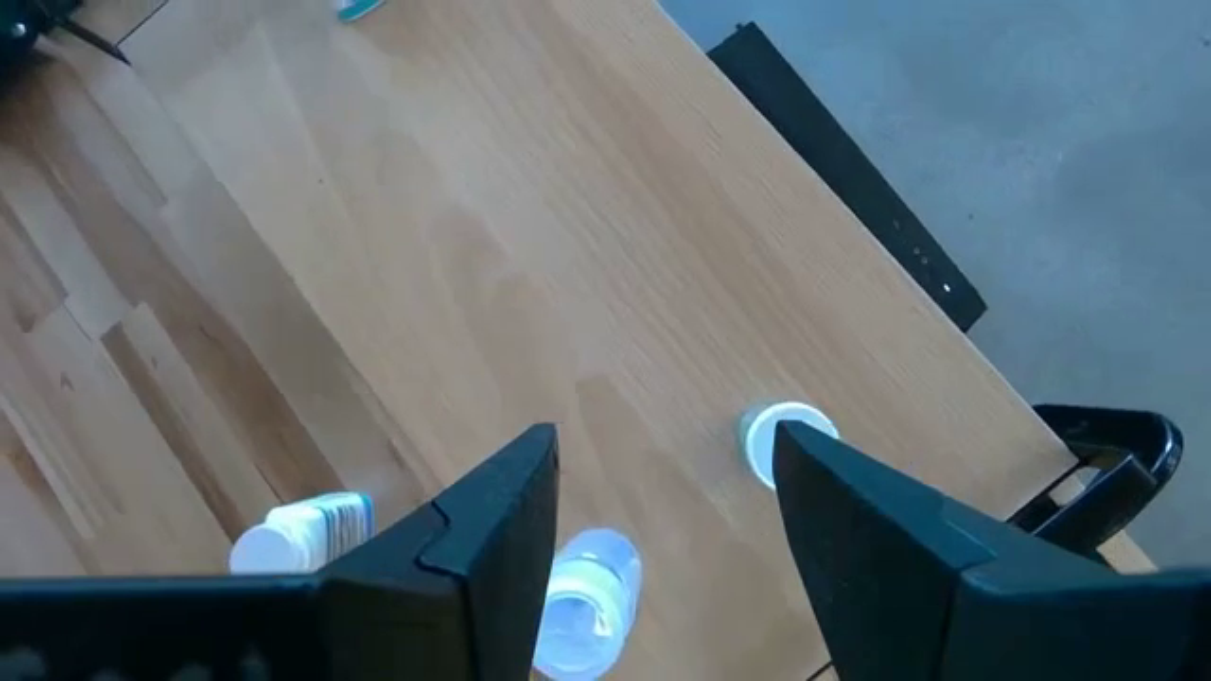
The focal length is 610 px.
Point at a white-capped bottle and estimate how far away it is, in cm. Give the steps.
Location: (313, 528)
Opposite edges: (230, 556), (371, 518)
Apparent size = sqrt((371 - 230)**2 + (556 - 518)**2) = 146 px
True size ~ 8.3 cm
Distance from the camera = focal length * true size / apparent size = 610 * 8.3 / 146 = 34.7 cm
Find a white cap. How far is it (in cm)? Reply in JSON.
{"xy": [279, 547], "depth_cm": 32.3}
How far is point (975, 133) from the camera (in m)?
1.190
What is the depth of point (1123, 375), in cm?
113.1
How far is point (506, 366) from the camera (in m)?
0.251
